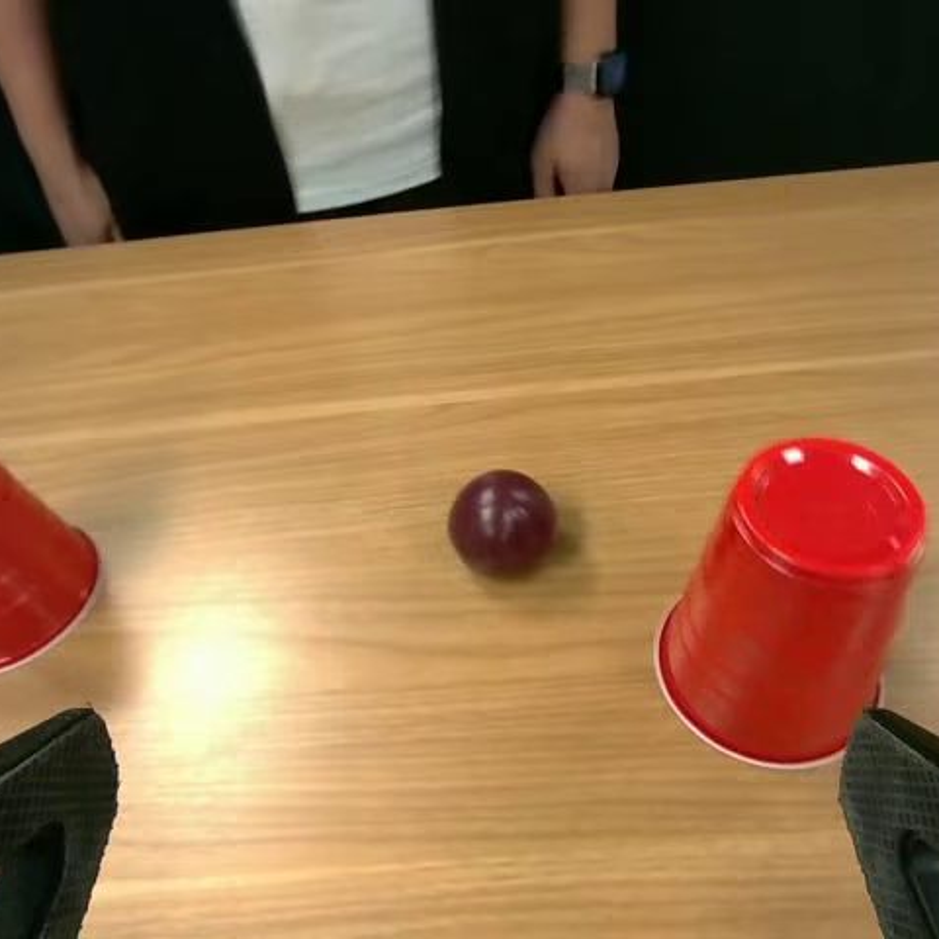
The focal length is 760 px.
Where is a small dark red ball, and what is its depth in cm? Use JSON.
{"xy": [501, 519], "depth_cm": 35.5}
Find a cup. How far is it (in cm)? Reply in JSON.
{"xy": [775, 636], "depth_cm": 26.1}
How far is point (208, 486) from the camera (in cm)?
44.3
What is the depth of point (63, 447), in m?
0.479
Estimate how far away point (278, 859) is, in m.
0.301
